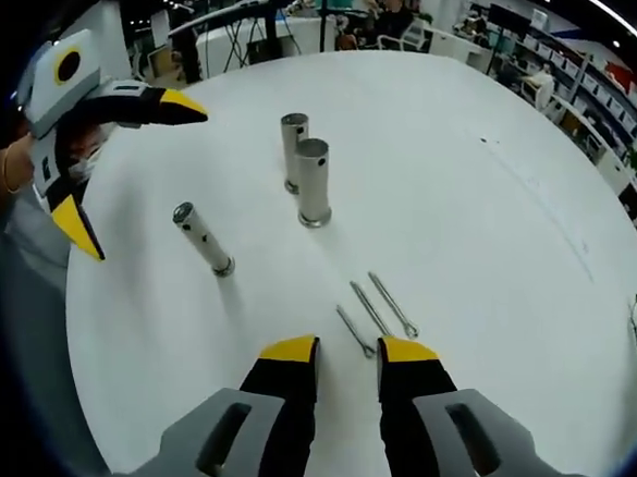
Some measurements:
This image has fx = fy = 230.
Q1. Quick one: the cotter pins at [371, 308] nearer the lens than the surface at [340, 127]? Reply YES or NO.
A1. YES

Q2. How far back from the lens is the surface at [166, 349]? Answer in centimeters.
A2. Close to 12.2 centimeters.

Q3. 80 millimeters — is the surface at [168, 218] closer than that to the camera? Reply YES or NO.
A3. NO

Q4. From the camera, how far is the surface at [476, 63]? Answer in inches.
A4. 81.9 inches.

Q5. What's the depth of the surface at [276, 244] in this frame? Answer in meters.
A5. It's 0.164 meters away.

